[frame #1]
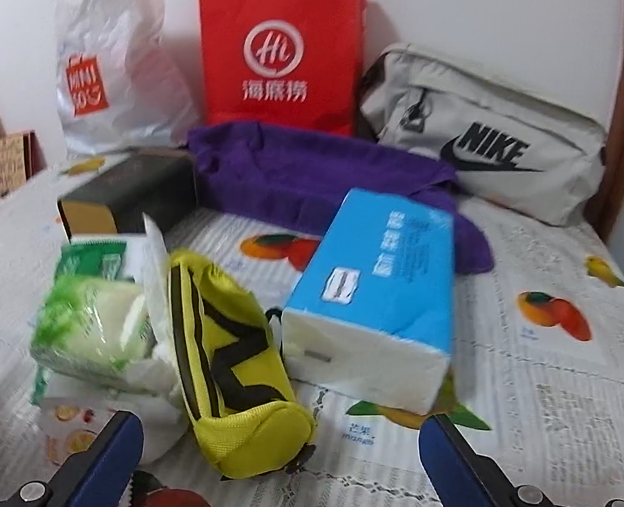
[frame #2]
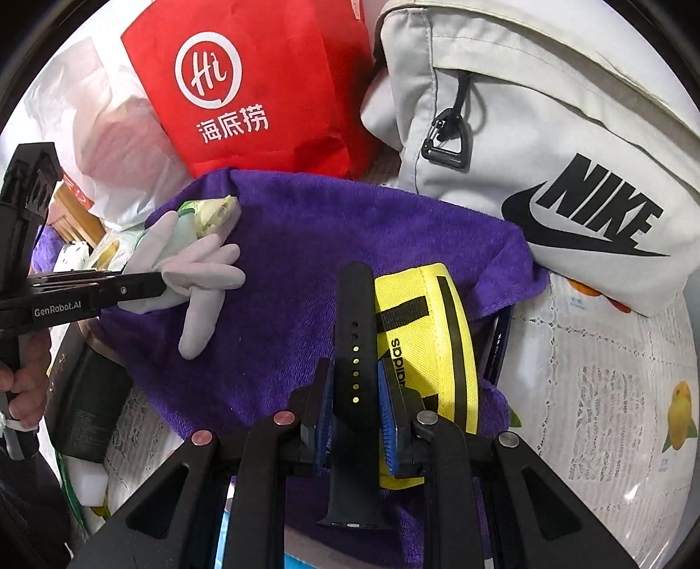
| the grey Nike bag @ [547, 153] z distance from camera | 10.6 centimetres |
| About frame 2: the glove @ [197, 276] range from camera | 16.8 centimetres |
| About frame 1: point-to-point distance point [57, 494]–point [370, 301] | 15.9 centimetres |
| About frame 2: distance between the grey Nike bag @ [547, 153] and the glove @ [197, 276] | 23.8 centimetres |
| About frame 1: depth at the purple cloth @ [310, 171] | 46.8 centimetres |
